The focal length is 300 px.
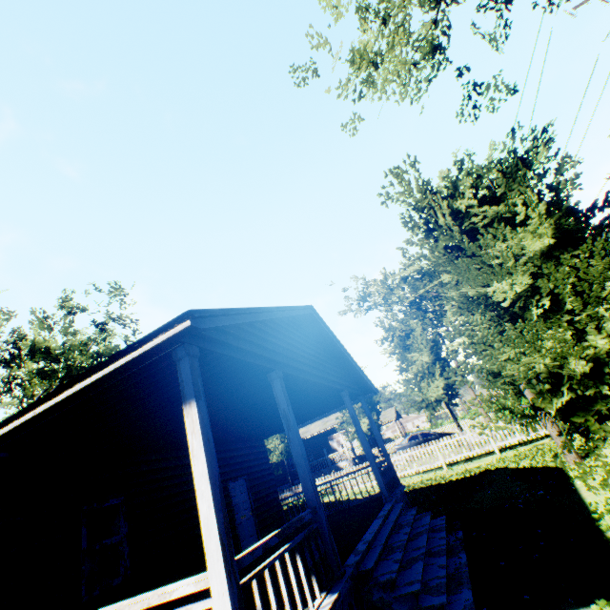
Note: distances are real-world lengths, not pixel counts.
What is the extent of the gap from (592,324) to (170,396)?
20.3 feet

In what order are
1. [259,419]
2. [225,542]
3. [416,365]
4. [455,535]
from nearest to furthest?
[225,542] → [455,535] → [259,419] → [416,365]

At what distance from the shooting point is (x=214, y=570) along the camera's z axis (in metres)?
2.94

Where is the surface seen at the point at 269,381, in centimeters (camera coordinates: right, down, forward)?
(-78, 168, 666)

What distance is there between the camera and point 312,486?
5188 mm

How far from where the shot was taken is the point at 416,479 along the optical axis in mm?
15789

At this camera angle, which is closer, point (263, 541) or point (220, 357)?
point (263, 541)

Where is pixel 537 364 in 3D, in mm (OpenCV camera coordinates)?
(3030, 778, 3982)

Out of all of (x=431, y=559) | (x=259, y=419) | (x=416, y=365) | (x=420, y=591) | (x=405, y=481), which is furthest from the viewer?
(x=416, y=365)

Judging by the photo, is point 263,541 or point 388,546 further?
point 388,546

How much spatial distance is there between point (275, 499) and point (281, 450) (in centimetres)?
880

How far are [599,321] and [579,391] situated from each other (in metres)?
0.85

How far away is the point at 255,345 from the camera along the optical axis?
5.88 metres

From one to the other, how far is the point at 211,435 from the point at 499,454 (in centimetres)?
1729

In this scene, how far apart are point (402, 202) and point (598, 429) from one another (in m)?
4.39

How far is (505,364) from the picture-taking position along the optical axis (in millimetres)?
4027

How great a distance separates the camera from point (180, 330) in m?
3.44

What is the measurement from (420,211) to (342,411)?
17.3 m

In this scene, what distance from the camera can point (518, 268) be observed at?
402 cm

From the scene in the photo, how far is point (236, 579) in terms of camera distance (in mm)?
2975

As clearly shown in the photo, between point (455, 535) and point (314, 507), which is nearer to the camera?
point (314, 507)

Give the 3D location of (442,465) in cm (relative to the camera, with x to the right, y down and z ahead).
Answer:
(734, 856, 1625)

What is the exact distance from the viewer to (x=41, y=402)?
393cm
